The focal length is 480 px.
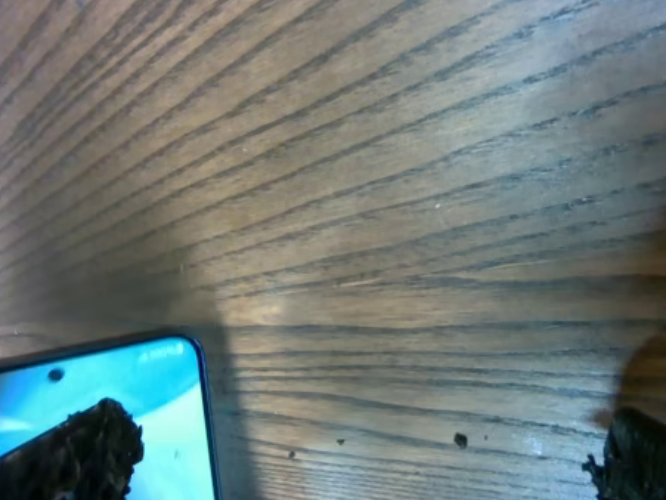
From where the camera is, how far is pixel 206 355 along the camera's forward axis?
0.547 feet

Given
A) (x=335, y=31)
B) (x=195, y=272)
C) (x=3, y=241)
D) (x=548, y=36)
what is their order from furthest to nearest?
(x=3, y=241) → (x=195, y=272) → (x=335, y=31) → (x=548, y=36)

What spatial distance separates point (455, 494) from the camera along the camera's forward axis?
0.124m

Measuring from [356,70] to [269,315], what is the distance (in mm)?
74

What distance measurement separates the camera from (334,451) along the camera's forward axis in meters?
0.145

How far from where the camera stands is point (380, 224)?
4.56 inches

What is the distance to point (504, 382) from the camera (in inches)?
4.25

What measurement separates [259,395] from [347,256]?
0.063 metres

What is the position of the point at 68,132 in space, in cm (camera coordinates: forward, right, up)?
(17.6, -9.2, 4.1)

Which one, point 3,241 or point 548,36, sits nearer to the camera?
point 548,36

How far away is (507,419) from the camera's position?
0.361 ft

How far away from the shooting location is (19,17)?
174mm

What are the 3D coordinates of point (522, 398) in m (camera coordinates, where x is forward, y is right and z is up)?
(0.107, 0.044, -0.034)

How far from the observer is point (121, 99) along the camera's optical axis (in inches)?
6.16

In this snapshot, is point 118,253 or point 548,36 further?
point 118,253

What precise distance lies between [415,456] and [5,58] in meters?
0.199

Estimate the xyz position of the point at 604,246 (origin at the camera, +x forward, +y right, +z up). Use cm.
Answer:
(8.9, 5.3, 0.1)

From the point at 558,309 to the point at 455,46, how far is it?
0.059m

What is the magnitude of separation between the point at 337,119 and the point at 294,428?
0.314 feet

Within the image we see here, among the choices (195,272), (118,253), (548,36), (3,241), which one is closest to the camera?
(548,36)

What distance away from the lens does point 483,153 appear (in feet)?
0.320

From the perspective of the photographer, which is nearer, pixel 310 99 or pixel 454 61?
pixel 454 61

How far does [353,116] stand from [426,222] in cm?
3.0
